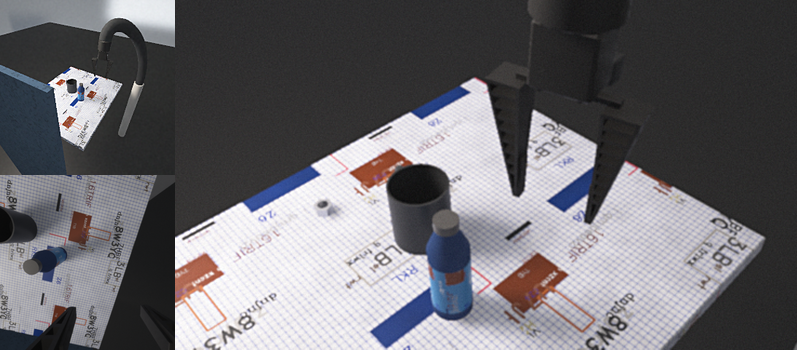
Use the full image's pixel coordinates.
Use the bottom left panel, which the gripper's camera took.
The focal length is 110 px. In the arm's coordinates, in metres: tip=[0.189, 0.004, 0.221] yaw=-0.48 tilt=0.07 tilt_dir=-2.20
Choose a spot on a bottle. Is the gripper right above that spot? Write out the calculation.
Bottle: at (45, 260)
Where the gripper would land: (100, 260)
Gap right in the image ≈ -0.119 m
Gap up in the image ≈ 0.028 m
Image right, in the arm's axes = (cos(yaw), sin(yaw)) = (cos(-0.48), sin(-0.48)) = (0.887, -0.462)
Image up, in the arm's axes = (-sin(yaw), cos(yaw)) = (0.462, 0.887)
Move = gap right × image right + gap up × image up = -0.119 × (0.887, -0.462) + 0.028 × (0.462, 0.887) = (-0.093, 0.080) m
Goal = tip + move = (0.189, 0.004) + (-0.093, 0.080) = (0.096, 0.084) m
Length of the move = √((-0.093)² + 0.080²) = 0.123 m
Lined up (within 0.02 m)? 0.123 ≥ 0.02, so no
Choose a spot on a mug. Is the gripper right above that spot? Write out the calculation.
Mug: at (3, 226)
Where the gripper would land: (100, 260)
Gap right in the image ≈ -0.277 m
Gap up in the image ≈ 0.112 m
Image right, in the arm's axes = (cos(yaw), sin(yaw)) = (cos(-0.48), sin(-0.48)) = (0.887, -0.462)
Image up, in the arm's axes = (-sin(yaw), cos(yaw)) = (0.462, 0.887)
Move = gap right × image right + gap up × image up = -0.277 × (0.887, -0.462) + 0.112 × (0.462, 0.887) = (-0.194, 0.227) m
Goal = tip + move = (0.189, 0.004) + (-0.194, 0.227) = (-0.005, 0.231) m
Length of the move = √((-0.194)² + 0.227²) = 0.299 m
Lined up (within 0.02 m)? 0.299 ≥ 0.02, so no
